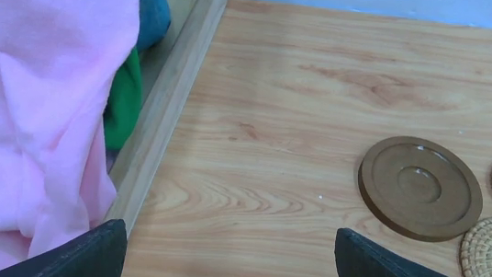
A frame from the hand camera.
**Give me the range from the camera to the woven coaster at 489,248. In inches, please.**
Approx. 11.7 inches.

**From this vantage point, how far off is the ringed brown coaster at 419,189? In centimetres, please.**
Approx. 32.8 centimetres.

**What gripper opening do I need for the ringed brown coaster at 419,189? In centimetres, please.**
Approx. 10.9 centimetres.

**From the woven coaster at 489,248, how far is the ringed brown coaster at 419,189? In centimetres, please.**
Approx. 7.3 centimetres.

